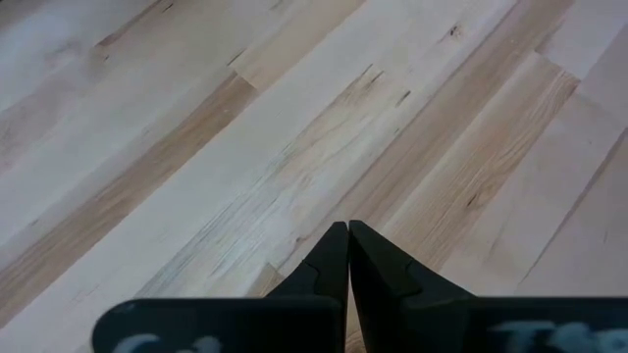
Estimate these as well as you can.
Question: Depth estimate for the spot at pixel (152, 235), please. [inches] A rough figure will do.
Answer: 8 in.

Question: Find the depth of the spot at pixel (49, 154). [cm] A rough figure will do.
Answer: 23 cm.

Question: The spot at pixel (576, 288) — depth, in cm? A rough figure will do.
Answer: 20 cm.

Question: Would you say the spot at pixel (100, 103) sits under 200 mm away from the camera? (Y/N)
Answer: N.

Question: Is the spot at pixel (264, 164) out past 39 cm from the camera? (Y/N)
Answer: N.

